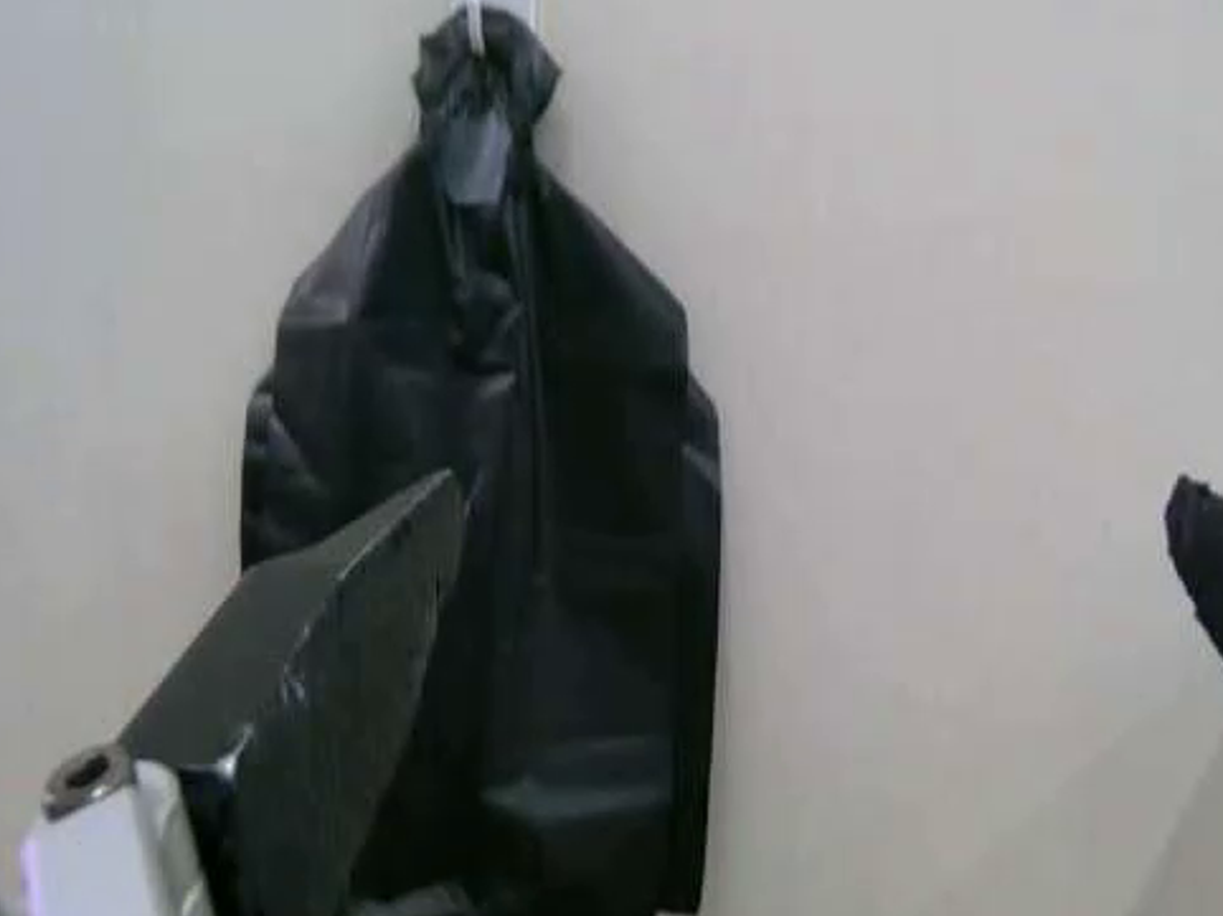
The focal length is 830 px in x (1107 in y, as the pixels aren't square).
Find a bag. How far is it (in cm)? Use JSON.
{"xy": [473, 328], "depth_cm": 47.8}
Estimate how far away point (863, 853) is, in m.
0.568
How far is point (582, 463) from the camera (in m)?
0.495
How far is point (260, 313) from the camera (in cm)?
53.4
